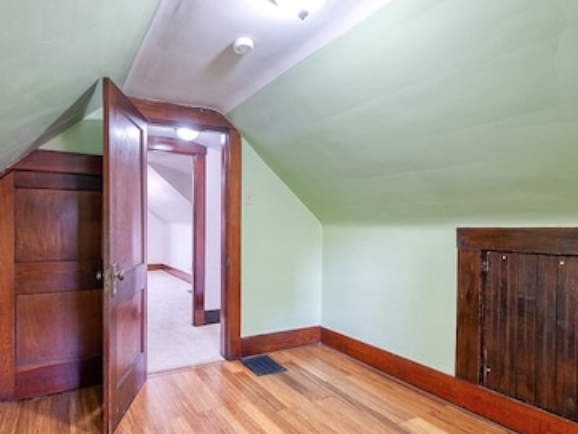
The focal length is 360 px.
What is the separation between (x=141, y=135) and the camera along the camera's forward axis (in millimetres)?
2316

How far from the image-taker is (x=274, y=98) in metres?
2.43

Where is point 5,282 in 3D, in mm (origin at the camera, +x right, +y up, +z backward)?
(-1769, -411, -1952)

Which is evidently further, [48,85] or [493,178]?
[493,178]

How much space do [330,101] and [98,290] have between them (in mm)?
1938

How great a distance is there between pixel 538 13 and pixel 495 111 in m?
0.45

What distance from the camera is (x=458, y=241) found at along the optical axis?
2546 mm

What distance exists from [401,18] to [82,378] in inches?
107

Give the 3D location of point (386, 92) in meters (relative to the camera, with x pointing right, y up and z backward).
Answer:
(0.44, 0.61, -1.96)

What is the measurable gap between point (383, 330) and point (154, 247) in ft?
19.7

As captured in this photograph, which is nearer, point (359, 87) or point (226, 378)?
point (359, 87)

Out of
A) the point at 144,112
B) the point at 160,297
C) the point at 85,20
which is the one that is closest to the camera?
the point at 85,20

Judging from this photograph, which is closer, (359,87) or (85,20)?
(85,20)

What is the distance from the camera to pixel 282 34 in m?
1.82

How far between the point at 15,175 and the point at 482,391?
10.2 ft

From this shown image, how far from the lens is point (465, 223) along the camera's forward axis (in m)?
2.51

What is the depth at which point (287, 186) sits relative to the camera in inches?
129

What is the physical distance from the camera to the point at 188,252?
662 cm

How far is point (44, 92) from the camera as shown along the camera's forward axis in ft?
4.53

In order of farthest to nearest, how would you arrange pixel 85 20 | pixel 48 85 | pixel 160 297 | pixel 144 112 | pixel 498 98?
pixel 160 297 → pixel 144 112 → pixel 498 98 → pixel 48 85 → pixel 85 20

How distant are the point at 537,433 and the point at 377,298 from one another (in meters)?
1.14

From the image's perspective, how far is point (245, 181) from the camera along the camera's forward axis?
3.04m

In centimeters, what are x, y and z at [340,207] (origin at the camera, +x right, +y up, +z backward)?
(36, 7, -311)
